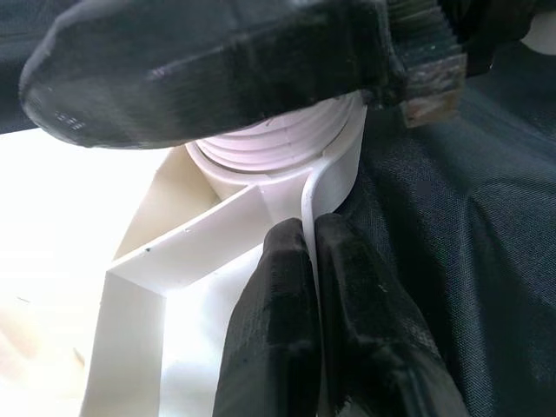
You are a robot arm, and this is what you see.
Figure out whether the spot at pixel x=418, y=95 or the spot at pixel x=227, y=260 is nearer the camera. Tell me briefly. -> It's the spot at pixel x=418, y=95.
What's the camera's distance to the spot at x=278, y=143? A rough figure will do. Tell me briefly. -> Looks like 9 cm.
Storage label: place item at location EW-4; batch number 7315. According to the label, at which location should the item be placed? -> Location EW-4
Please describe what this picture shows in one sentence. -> A black gripper grasps the thin wall of a white, divided plastic container that holds a ribbed, pale object, with dark fabric beside it.
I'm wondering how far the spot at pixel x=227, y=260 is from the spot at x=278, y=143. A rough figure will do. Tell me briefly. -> It comes to 6 cm.
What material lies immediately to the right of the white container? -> Dark, creased fabric
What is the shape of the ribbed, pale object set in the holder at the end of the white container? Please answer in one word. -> Round
